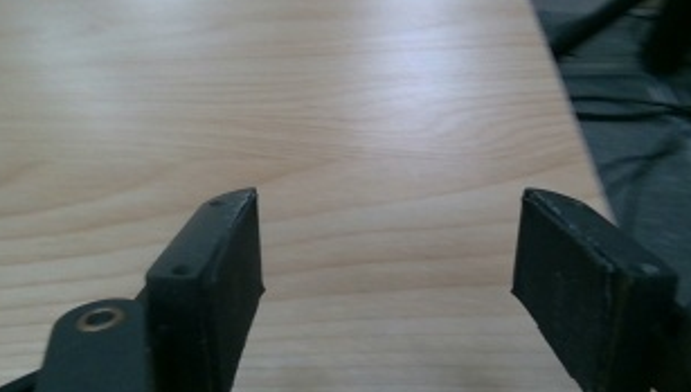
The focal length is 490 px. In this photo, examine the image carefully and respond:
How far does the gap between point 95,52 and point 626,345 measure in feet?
0.80

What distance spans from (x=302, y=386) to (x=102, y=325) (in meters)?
0.07

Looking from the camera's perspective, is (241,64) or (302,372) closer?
(302,372)

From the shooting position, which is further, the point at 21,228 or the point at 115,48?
the point at 115,48

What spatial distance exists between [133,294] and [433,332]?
86 millimetres

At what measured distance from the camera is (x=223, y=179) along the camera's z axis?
0.563ft

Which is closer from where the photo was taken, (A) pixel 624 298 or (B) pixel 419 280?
(A) pixel 624 298

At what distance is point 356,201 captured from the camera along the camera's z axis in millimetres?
160

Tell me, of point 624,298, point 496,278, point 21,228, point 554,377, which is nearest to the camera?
point 624,298

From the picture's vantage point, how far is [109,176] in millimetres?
176

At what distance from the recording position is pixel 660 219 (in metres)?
0.96

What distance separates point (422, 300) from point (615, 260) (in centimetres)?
7.0

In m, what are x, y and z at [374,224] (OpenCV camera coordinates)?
(0.009, 0.009, 0.154)

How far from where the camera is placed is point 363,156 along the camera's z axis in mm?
174

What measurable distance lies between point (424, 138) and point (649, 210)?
100.2 cm

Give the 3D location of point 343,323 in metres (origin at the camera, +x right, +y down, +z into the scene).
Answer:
(0.000, 0.035, 0.133)

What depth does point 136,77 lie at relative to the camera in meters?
0.22

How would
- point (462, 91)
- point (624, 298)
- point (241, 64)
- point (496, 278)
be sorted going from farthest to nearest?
1. point (241, 64)
2. point (462, 91)
3. point (496, 278)
4. point (624, 298)

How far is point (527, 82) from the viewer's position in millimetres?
196

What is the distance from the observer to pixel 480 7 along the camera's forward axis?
237 mm

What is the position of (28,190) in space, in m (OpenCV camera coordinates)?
(-0.111, -0.002, 0.175)

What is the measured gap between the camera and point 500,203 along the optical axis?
15.5cm

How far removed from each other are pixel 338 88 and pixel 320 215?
2.66 inches
